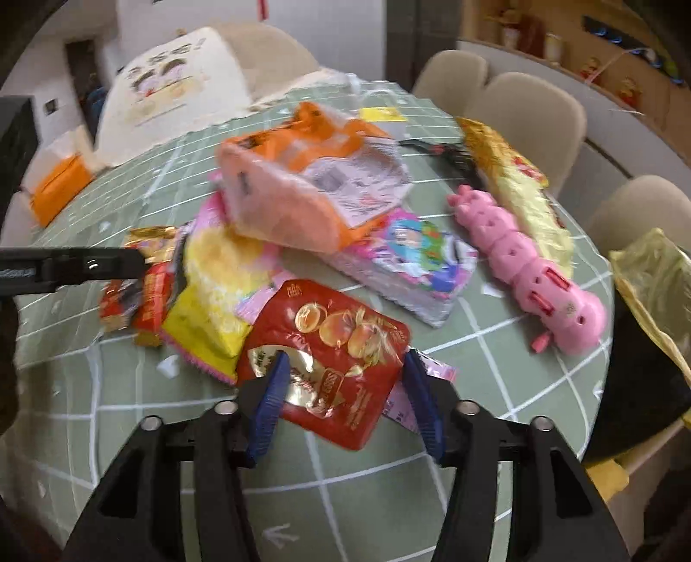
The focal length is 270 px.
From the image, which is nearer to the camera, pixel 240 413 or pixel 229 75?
pixel 240 413

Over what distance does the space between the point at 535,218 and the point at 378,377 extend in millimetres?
155

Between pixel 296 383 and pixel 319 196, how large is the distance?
9.7 centimetres

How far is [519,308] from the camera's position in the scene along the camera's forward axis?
0.143 metres

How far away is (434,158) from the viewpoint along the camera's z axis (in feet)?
0.804

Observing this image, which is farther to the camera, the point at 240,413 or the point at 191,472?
the point at 191,472

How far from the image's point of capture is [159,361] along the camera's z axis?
12.7 cm

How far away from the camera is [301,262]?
165mm

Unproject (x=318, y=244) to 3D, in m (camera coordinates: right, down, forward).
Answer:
(-0.014, -0.024, 0.133)

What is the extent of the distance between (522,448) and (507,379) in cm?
6.8

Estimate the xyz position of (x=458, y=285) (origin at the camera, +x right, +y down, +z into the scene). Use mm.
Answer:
(62, -3, 139)

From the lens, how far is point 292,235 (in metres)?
0.137

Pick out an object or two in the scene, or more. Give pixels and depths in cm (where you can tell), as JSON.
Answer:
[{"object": "pink toy", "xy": [527, 260], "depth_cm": 13.1}, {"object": "yellow bag", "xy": [648, 277]}]

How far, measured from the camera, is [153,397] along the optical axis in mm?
114

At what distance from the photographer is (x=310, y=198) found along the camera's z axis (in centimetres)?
13.4

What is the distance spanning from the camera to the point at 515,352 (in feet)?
0.420

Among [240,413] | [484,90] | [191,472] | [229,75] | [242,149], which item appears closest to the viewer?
[240,413]

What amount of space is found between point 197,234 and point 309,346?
0.098 metres
